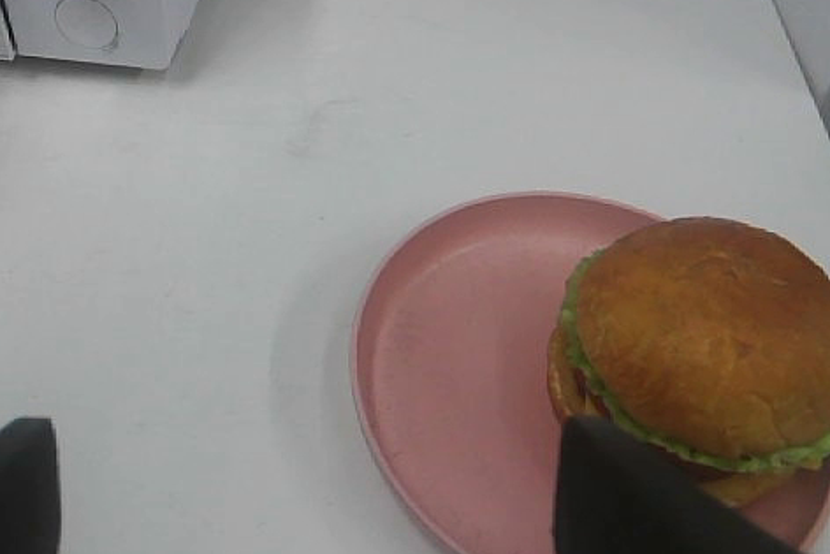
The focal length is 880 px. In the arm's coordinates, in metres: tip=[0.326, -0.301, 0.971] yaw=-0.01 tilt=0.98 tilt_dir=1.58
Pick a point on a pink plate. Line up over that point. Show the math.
Pink plate: at (459, 371)
Where the gripper would land: below the picture
Offset right in the picture ≈ 0.069 m
Offset up in the picture ≈ 0.140 m
Picture right, in the arm's axes = (cos(yaw), sin(yaw)) = (cos(-0.01), sin(-0.01)) = (1.000, -0.010)
Picture up, in the arm's axes = (-sin(yaw), cos(yaw)) = (0.010, 1.000)
Move = offset right × picture right + offset up × picture up = 0.069 × (1.000, -0.010) + 0.140 × (0.010, 1.000) = (0.070, 0.139) m
Goal = tip + move = (0.326, -0.301) + (0.070, 0.139) = (0.396, -0.162) m
Distance to move = √(0.070² + 0.139²) = 0.156 m
Lined up before the move (within 0.02 m)? 0.156 ≥ 0.02, so no
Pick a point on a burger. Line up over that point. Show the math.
Burger: at (706, 342)
Where the gripper would land: below the picture
Offset right in the picture ≈ 0.138 m
Offset up in the picture ≈ 0.105 m
Picture right, in the arm's axes = (cos(yaw), sin(yaw)) = (cos(-0.01), sin(-0.01)) = (1.000, -0.010)
Picture up, in the arm's axes = (-sin(yaw), cos(yaw)) = (0.010, 1.000)
Move = offset right × picture right + offset up × picture up = 0.138 × (1.000, -0.010) + 0.105 × (0.010, 1.000) = (0.139, 0.104) m
Goal = tip + move = (0.326, -0.301) + (0.139, 0.104) = (0.465, -0.197) m
Distance to move = √(0.139² + 0.104²) = 0.174 m
Lined up before the move (within 0.02 m)? 0.174 ≥ 0.02, so no
